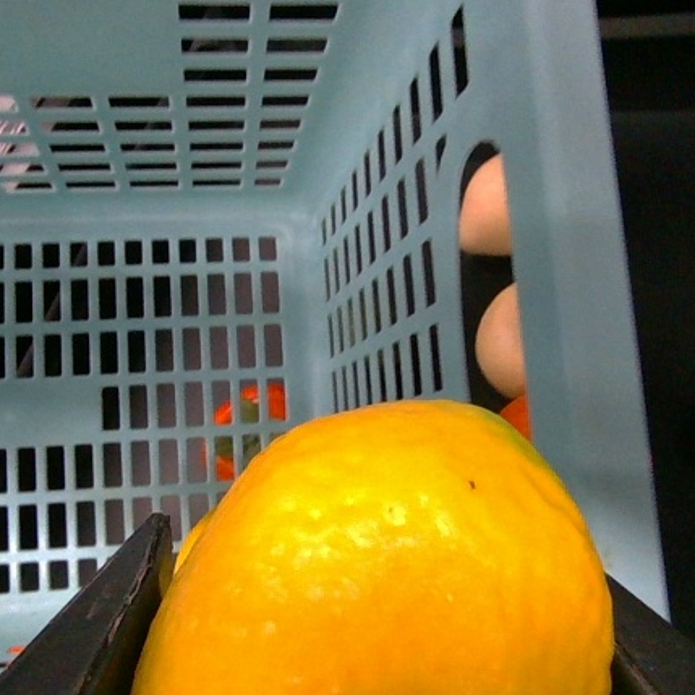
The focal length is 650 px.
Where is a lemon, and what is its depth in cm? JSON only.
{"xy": [378, 598], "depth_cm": 6.2}
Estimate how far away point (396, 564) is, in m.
0.063
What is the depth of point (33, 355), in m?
0.323
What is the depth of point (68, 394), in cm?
32.2
